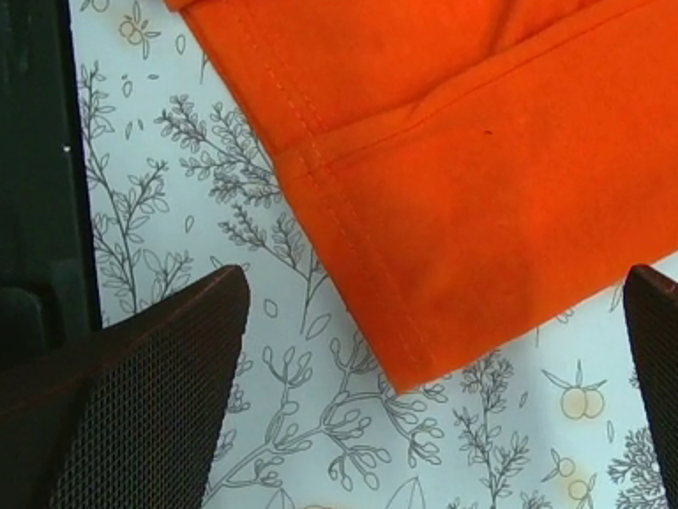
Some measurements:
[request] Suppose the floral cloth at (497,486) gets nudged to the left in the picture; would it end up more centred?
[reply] Yes.
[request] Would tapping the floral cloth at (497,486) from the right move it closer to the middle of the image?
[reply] Yes.
